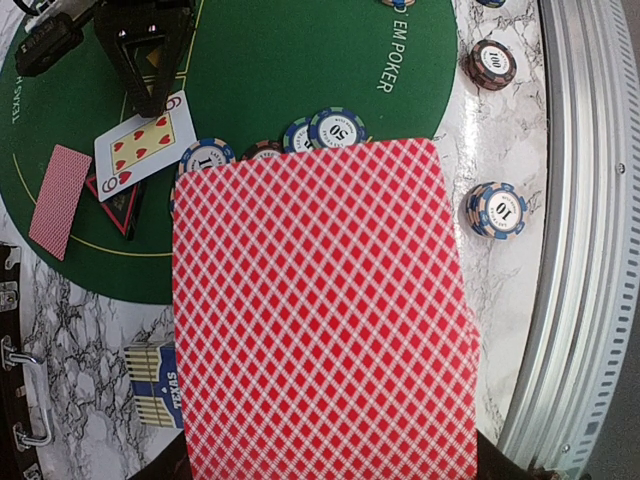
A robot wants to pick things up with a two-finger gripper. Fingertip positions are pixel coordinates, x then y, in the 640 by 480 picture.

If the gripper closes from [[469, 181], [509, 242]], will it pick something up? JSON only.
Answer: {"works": true}

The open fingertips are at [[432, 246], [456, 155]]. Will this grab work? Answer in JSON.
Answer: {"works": false, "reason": "misses"}

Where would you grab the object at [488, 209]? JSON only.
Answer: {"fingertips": [[484, 170], [499, 252]]}

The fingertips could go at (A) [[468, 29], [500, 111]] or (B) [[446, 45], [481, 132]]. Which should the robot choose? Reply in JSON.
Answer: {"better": "A", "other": "misses"}

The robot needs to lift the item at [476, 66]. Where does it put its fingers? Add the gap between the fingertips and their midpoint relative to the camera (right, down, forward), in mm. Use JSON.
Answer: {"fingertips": [[460, 42], [517, 95]], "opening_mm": 63, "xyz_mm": [132, -144, 225]}

